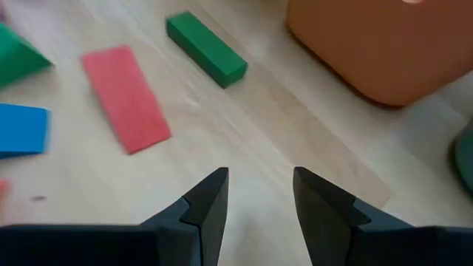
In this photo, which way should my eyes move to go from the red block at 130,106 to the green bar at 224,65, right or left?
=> right
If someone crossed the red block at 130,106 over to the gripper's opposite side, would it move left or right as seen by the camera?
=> right
